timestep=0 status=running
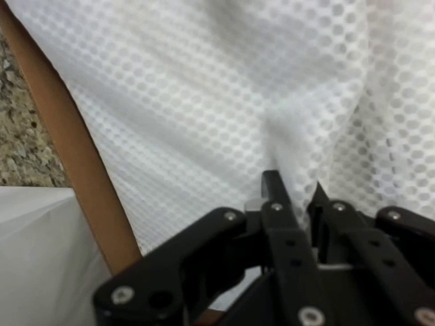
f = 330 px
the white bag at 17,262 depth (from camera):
21.0 cm
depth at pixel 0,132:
28.8 cm
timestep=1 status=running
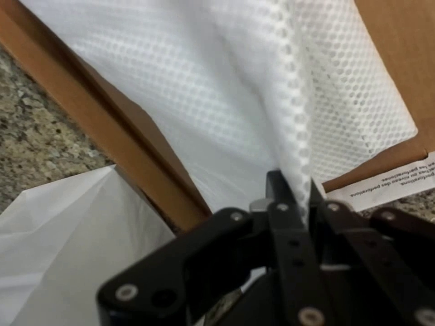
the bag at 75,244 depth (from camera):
28.5 cm
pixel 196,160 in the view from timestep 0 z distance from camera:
17.7 cm
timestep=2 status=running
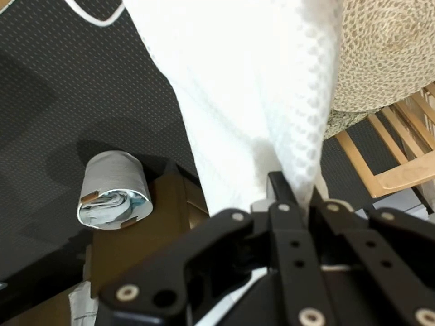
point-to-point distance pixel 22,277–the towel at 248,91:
338.2 cm
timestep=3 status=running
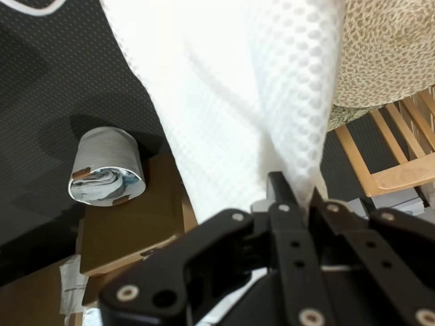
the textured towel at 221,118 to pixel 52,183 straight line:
241.6 cm
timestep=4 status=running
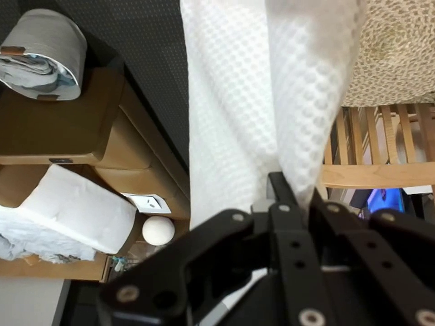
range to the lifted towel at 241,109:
17.4 cm
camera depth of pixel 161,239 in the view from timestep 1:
38.7 cm
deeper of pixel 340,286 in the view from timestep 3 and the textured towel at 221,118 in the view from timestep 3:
the textured towel at 221,118 in the view from timestep 3
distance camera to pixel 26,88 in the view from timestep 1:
32.8 cm
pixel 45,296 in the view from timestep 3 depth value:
255.6 cm
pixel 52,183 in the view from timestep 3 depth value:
232.2 cm
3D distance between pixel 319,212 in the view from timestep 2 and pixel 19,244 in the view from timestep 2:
292.4 cm
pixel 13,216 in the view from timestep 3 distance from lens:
257.4 cm
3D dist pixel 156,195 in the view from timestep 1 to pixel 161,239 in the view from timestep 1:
8.3 cm
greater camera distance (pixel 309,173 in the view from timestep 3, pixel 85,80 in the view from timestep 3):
pixel 85,80 in the view from timestep 3
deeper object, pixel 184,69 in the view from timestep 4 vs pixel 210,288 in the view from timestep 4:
pixel 184,69 in the view from timestep 4
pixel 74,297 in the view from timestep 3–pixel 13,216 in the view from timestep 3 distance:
79.1 cm
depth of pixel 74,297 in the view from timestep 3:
235.2 cm
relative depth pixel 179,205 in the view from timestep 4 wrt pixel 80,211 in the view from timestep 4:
47.4 cm
